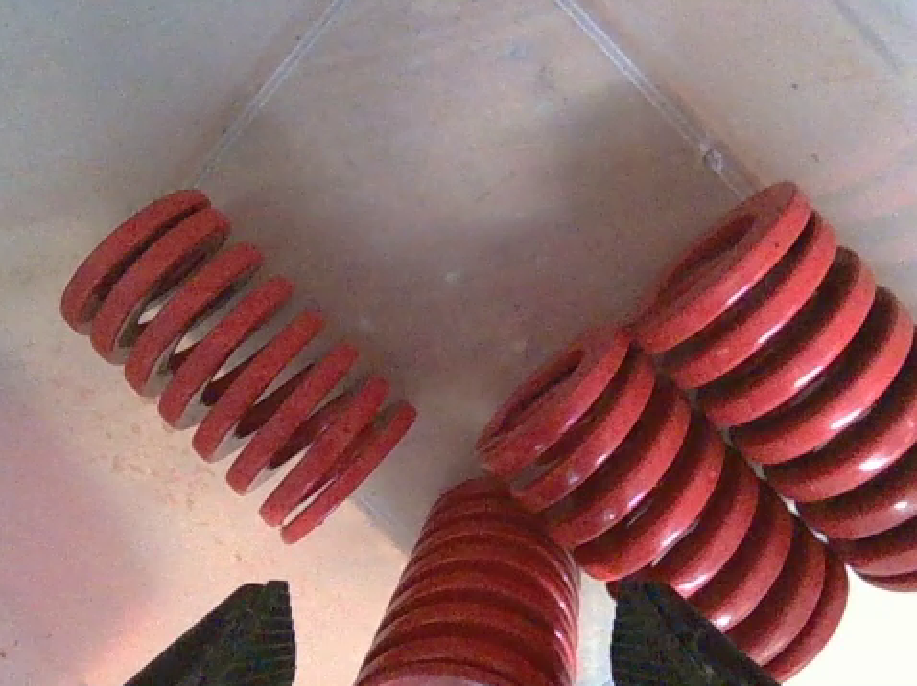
<question>Need the left-right offset of the large spring at (171, 303) wrt the fingertips.</question>
<answer>left: 4.1 centimetres</answer>
<question>How far ahead, along the approach direction, is the large spring at (171, 303) from the gripper fingers?</question>
<answer>2.9 centimetres</answer>
